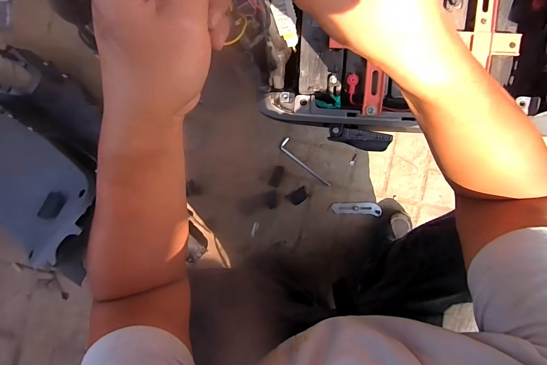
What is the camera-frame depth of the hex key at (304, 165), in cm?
76.1
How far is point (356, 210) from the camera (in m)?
0.749
